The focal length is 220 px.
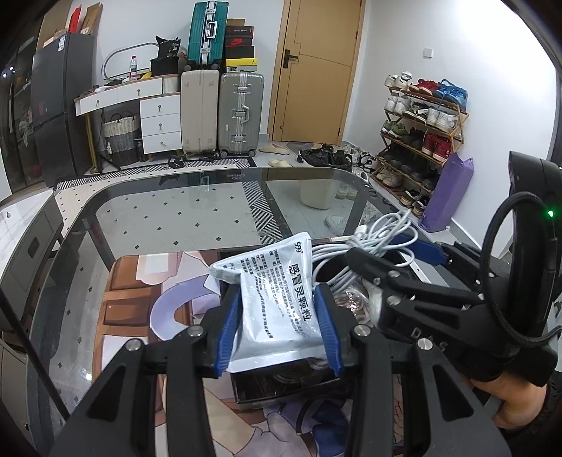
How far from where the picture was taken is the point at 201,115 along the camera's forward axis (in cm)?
143.1

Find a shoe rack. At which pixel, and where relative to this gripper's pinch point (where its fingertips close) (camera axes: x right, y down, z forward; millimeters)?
(421, 137), offset (1041, -742, 1095)

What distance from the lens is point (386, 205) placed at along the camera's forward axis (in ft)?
1.504

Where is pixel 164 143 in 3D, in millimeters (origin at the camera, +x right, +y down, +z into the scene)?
(-950, -743, 1479)

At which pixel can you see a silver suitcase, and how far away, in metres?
[241, 112], 1.486 metres

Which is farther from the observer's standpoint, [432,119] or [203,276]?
[432,119]

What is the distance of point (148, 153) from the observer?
147.8 centimetres

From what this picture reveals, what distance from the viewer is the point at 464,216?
3.731ft

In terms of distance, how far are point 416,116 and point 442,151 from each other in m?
0.304

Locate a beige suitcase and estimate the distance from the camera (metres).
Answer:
(199, 110), 1.401 metres

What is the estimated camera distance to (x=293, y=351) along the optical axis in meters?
0.102

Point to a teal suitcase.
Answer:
[206, 33]

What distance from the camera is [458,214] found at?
46.55 inches

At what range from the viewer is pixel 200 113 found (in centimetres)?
141.8

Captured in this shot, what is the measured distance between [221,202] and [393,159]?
157.9cm

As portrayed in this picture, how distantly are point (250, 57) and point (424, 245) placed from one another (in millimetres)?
1873

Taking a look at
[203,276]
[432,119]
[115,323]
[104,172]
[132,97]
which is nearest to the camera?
[115,323]

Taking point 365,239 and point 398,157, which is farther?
point 398,157

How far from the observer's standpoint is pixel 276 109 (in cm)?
200.6

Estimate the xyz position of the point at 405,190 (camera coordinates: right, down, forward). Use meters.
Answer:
(1.026, -0.353, 1.534)

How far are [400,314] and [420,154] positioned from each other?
5.083 ft

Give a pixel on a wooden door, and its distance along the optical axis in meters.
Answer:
[316,66], 1.756 meters
